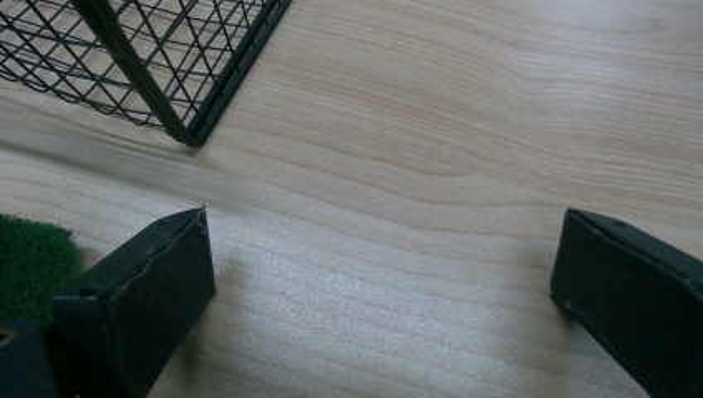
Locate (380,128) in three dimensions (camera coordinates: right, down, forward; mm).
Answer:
(10, -24, 120)

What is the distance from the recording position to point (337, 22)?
0.14 metres

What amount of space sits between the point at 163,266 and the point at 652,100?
16.0 cm

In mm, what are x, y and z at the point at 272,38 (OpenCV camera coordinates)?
(-30, -63, 140)

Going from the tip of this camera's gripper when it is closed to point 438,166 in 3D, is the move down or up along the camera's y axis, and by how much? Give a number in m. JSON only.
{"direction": "up", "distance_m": 0.019}

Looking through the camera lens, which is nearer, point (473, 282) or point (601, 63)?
point (473, 282)

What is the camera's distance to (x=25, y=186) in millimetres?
111

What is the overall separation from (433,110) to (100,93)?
0.387 feet

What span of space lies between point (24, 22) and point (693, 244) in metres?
0.25

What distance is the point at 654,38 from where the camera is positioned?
0.459ft

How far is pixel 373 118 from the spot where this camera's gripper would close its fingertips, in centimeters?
3.7

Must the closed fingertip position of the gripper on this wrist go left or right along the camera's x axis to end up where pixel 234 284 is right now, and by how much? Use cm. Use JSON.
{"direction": "left", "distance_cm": 4.0}

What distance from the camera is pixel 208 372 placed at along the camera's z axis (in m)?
0.09

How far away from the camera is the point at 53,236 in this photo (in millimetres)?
87

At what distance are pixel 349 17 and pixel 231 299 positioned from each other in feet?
0.38

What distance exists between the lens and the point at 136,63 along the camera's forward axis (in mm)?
82

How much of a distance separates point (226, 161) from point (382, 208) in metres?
0.05

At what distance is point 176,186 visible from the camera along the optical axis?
111mm

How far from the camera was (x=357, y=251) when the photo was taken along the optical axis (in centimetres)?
10.1

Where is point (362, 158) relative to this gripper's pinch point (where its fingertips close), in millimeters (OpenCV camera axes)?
(-5, -21, 3)

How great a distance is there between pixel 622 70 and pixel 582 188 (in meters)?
0.06

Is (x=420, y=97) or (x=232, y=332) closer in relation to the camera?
(x=232, y=332)

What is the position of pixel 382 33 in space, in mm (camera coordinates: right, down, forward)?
(13, -65, 141)

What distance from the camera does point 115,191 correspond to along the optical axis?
110 millimetres
